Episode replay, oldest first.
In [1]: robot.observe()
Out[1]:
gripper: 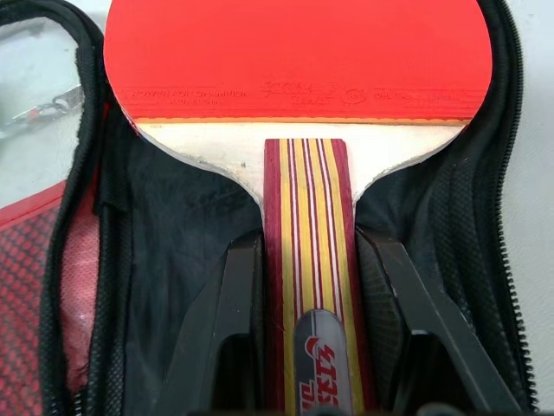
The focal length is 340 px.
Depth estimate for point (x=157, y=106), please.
11 centimetres
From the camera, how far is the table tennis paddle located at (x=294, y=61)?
11 centimetres
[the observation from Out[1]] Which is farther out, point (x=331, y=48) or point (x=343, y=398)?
point (x=331, y=48)
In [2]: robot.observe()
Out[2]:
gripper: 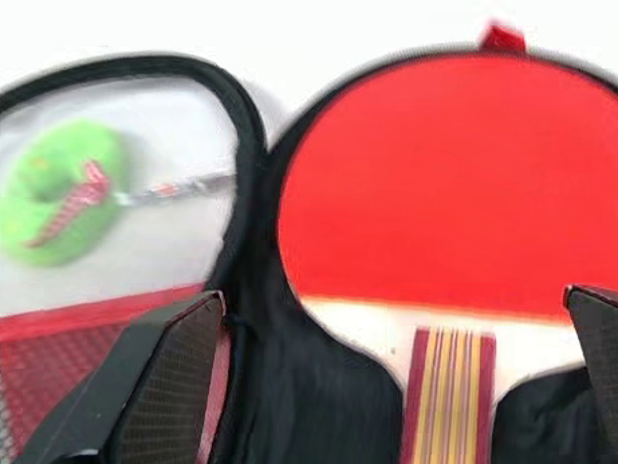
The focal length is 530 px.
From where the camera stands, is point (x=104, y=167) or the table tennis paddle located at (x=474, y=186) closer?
the table tennis paddle located at (x=474, y=186)
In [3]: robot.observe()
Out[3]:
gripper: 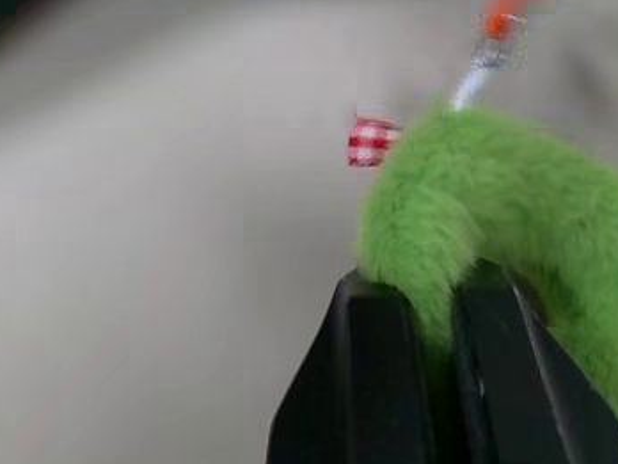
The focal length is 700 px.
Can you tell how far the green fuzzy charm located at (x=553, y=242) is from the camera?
9 centimetres
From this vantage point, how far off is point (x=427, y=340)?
8 centimetres
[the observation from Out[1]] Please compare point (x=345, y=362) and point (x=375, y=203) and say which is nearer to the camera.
point (x=345, y=362)
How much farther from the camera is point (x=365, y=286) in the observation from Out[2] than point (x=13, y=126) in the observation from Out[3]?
5 centimetres
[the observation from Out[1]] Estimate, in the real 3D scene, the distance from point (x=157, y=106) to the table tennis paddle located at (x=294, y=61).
5 centimetres
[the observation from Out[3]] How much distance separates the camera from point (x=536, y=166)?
9 centimetres
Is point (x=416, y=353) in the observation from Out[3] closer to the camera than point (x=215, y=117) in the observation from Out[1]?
yep
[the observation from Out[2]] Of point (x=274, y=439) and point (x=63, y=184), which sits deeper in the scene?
point (x=63, y=184)
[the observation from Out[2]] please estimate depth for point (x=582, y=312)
10 centimetres
